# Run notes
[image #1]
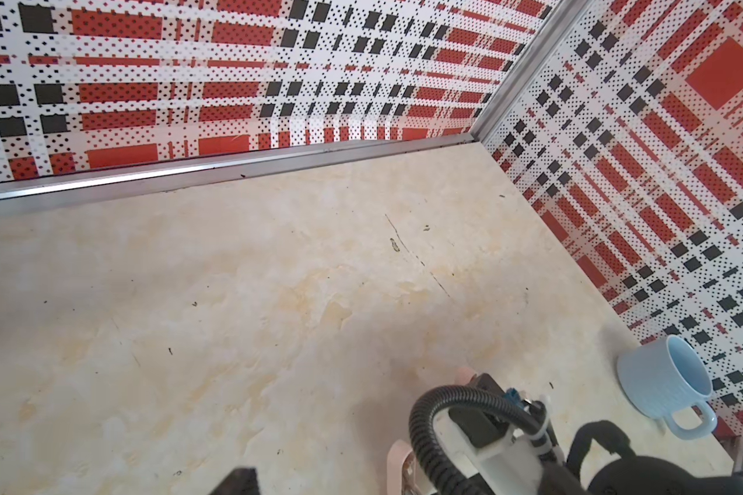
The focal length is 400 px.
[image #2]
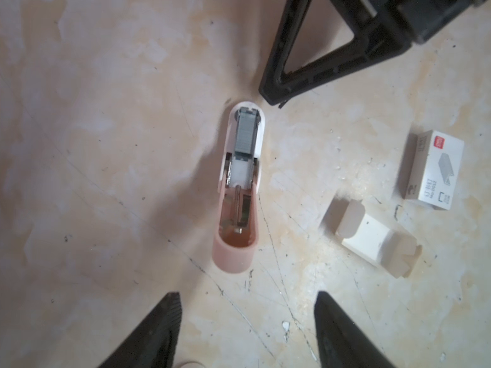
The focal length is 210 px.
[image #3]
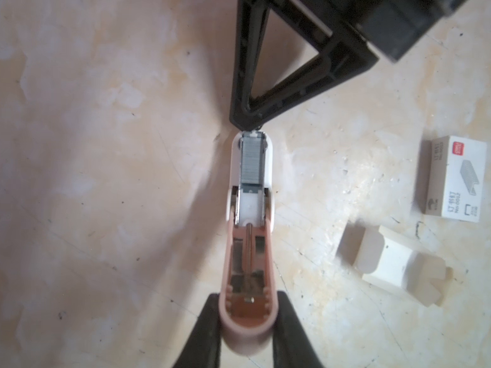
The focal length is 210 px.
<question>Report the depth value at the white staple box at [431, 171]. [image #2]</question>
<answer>6.6 in</answer>
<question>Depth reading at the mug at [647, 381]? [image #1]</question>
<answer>23.3 in</answer>
